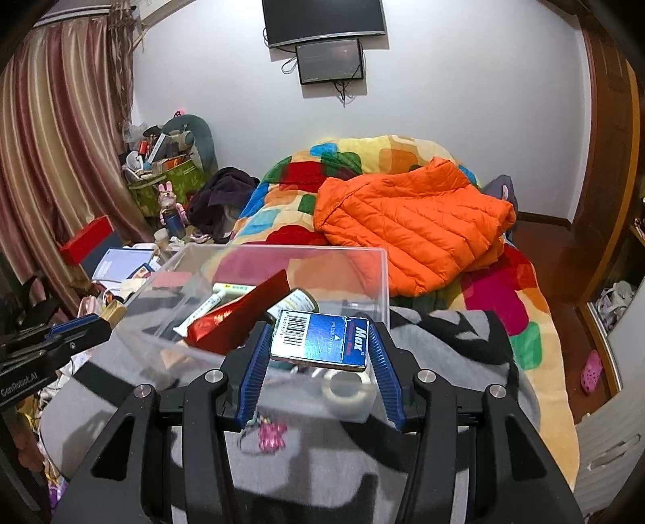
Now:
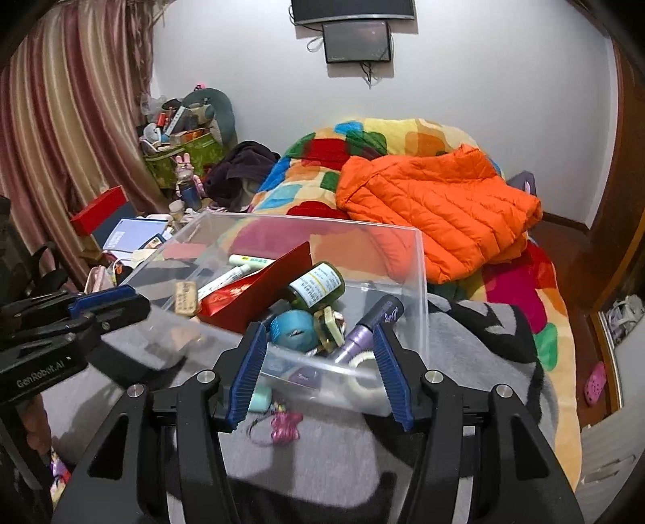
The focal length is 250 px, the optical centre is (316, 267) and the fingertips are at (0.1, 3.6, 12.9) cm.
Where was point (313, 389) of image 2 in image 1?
[295, 402]
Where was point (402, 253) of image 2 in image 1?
[372, 273]
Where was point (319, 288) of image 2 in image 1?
[294, 313]
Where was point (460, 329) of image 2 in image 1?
[431, 338]
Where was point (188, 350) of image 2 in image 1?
[179, 372]
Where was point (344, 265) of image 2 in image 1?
[322, 287]
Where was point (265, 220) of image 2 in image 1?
[244, 250]
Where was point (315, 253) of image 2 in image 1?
[293, 278]
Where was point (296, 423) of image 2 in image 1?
[280, 433]
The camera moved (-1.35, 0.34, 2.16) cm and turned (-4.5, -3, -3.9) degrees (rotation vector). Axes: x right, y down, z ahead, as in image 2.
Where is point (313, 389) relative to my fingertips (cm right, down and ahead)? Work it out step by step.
In image 1: (295, 402)
Lens distortion: too large to triangulate
Depth ≈ 15.5 cm
Right of the camera ≈ -0.3 cm
Down from the camera ≈ 8.3 cm
Offset = (right, down, depth) - fingertips = (-0.3, 8.3, 15.5) - (0.1, 3.6, 12.9) = (-0.4, 4.7, 2.6) cm
Would closing now pinch that exact spot? no
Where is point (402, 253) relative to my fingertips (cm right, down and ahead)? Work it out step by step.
In image 1: (372, 273)
Lens distortion: too large to triangulate
Depth ≈ 24.3 cm
Right of the camera ≈ 8.7 cm
Down from the camera ≈ -1.4 cm
Offset = (right, down, depth) - fingertips = (8.7, -1.4, 24.3) - (0.1, 3.6, 12.9) = (8.6, -5.0, 11.4) cm
Would closing now pinch that exact spot? no
